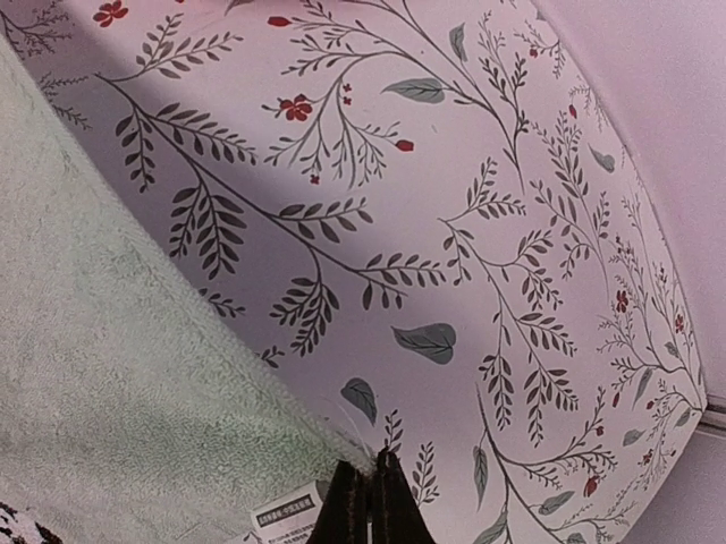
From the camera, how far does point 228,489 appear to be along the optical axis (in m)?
0.132

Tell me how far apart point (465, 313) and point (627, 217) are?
14.6cm

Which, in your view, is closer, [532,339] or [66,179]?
[66,179]

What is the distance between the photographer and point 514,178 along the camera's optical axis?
0.185 metres

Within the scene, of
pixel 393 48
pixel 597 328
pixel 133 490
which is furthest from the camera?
pixel 597 328

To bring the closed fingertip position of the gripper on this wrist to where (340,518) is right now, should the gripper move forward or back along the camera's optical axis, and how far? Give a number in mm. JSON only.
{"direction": "back", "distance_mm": 31}

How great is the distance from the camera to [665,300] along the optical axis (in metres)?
0.229

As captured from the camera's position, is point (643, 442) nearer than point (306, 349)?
No

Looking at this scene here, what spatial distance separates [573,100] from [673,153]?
0.091 metres

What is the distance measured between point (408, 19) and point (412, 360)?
0.170 meters

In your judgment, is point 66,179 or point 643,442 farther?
point 643,442

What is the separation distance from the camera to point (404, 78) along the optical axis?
0.169 meters

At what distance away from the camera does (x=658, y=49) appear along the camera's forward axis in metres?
0.168

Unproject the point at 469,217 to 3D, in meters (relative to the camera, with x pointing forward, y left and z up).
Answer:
(0.176, -0.049, 0.025)

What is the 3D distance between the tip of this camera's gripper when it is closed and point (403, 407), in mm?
72

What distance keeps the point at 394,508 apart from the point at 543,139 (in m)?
0.200

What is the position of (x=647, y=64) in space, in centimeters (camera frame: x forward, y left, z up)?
(18.2, -18.5, 13.5)

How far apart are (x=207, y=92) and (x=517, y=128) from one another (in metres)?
0.156

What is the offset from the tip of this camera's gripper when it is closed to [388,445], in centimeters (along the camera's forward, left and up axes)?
(6.8, -0.9, -2.7)

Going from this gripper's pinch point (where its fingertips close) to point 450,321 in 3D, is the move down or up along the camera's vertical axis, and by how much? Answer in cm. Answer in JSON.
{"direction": "up", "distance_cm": 2.9}

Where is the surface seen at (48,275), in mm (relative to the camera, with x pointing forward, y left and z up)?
(115, 123, -3)

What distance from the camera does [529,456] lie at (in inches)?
7.28

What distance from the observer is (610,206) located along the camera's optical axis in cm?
21.0

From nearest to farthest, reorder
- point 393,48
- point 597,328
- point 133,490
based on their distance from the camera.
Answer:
point 133,490 → point 393,48 → point 597,328

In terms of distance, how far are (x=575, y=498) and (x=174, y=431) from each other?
0.790 ft

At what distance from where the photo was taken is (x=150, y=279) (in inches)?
5.14

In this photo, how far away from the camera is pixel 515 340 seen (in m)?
0.182
